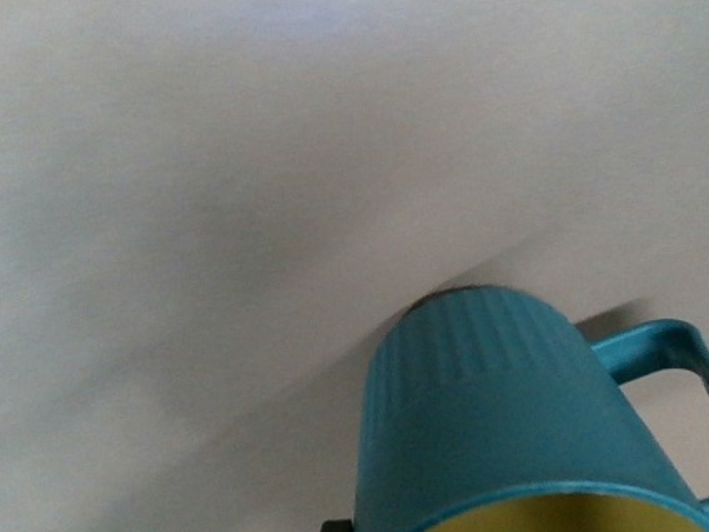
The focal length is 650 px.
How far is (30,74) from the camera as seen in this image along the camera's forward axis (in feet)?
0.602

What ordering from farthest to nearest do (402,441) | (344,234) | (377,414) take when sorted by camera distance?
(344,234) → (377,414) → (402,441)

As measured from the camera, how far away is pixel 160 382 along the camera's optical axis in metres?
0.222

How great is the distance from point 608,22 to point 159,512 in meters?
0.227

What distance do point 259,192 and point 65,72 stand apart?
2.34 inches

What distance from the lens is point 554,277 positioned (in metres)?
0.209

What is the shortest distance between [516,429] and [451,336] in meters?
0.051

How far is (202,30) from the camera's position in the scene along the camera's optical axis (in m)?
0.180

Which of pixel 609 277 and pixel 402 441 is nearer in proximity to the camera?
pixel 402 441

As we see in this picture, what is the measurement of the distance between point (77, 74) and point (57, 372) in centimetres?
9.7

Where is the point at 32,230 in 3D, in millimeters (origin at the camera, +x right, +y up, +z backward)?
(-95, 10, -201)

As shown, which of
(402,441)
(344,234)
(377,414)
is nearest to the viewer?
(402,441)

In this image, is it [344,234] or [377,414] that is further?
[344,234]

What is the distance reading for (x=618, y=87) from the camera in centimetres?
18.6

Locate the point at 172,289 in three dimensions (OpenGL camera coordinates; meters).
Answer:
(-0.057, -0.008, -0.209)

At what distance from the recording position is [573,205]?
0.200 m

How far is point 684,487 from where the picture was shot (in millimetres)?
124

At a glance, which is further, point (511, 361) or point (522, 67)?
point (522, 67)

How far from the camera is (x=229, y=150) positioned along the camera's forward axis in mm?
192

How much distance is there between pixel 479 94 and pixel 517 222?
0.136ft

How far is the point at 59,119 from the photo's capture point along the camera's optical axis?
188mm

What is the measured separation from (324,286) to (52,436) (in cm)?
11.2

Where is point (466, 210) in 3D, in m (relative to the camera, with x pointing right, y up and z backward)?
(0.035, 0.017, -0.200)
